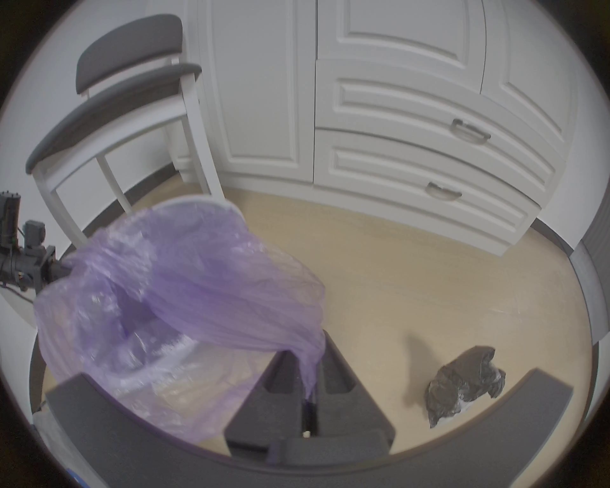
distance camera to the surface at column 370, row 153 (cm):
39.3
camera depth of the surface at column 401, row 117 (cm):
29.4
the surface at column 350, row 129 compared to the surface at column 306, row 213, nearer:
surface at column 350, row 129
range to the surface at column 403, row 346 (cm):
26.7
